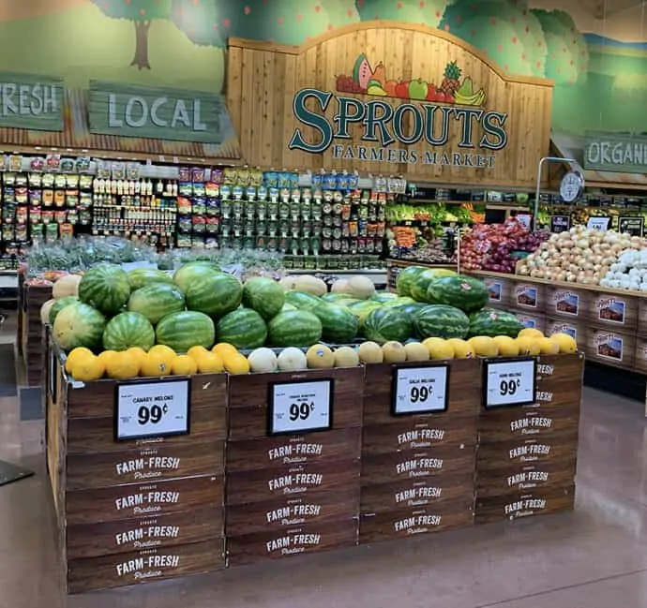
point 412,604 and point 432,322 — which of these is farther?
point 432,322

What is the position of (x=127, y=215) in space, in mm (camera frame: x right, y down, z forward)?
(-2723, -1228, 10102)

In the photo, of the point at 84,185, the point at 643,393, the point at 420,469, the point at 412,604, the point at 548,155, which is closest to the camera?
the point at 412,604

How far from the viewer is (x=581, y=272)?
683 centimetres

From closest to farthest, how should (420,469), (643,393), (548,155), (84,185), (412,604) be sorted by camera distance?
(412,604)
(420,469)
(643,393)
(84,185)
(548,155)

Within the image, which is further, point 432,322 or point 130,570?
point 432,322

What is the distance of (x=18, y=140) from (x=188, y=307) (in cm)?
804

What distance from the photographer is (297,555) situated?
294cm

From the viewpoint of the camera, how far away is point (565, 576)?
285cm

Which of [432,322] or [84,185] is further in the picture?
[84,185]

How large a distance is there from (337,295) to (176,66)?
8460mm

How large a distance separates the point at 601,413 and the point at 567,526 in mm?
2487

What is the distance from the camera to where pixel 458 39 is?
12750mm

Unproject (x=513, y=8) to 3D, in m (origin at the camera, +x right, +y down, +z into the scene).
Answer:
(3.53, -5.49, 13.47)

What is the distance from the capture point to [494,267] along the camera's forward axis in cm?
805

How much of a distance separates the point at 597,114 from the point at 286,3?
658 centimetres

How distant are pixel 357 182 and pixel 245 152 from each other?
1.82 metres

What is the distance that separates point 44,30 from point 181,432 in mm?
9608

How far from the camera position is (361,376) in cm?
299

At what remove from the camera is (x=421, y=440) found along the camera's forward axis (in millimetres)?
3143

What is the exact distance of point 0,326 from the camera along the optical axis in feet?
29.7

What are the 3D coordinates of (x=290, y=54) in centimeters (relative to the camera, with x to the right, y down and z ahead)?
(-53, -399, 1160)

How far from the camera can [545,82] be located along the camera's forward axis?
13383mm
